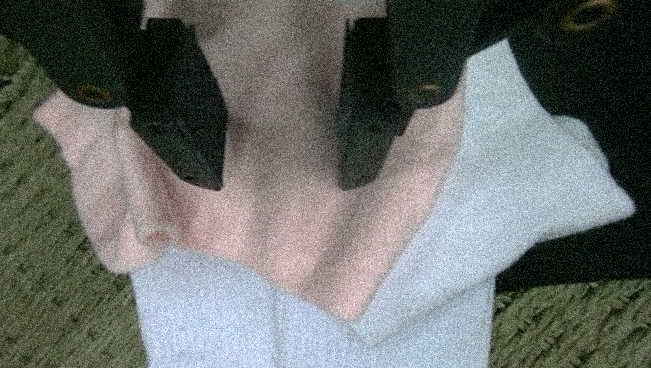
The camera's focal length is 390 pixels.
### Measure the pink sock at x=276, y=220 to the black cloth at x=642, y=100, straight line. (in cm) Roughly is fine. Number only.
10

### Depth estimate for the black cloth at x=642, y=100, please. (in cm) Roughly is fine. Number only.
10

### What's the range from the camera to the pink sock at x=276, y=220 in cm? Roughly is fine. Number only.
10

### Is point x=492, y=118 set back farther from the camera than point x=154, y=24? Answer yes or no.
Yes

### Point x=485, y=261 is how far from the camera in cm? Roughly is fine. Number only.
11

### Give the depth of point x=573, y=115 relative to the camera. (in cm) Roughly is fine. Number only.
11

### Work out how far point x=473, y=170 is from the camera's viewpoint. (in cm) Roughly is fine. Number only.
11

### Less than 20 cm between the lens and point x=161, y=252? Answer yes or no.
Yes

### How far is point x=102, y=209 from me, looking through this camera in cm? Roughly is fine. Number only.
13

